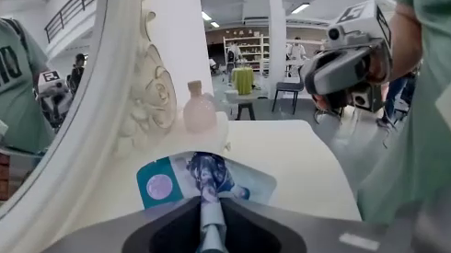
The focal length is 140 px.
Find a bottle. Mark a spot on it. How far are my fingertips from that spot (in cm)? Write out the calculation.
Where the fingertips would meet: pixel (215, 194), depth ≈ 11.0 cm
Bottle: pixel (199, 111), depth ≈ 30.1 cm
Ahead = object depth - fingertip depth = 30.1 - 11.0 = 19.1 cm
Right of the fingertips ≈ -2.4 cm
Down from the fingertips ≈ -9.4 cm
Straight-line distance = sqrt(ahead^2 + right^2 + down^2) = sqrt(19.1^2 + (-2.4)^2 + (-9.4)^2) = 21.4 cm
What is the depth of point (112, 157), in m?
0.170
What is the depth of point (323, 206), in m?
0.195
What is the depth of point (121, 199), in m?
0.180
